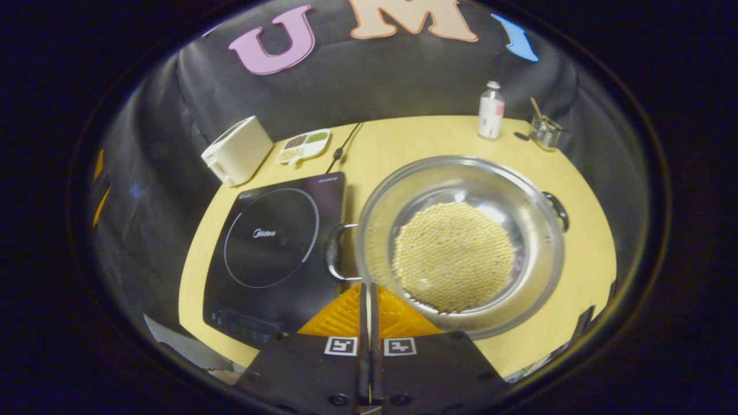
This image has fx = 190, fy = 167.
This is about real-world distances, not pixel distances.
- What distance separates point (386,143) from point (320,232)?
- 32.7 centimeters
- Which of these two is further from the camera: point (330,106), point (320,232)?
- Point (330,106)
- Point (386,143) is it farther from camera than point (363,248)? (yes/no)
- Yes
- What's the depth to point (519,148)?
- 35.9 centimeters
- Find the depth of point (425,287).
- 22.4 centimeters
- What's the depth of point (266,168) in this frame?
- 49.1 centimeters
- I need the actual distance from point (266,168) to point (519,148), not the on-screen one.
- 74.2 centimeters
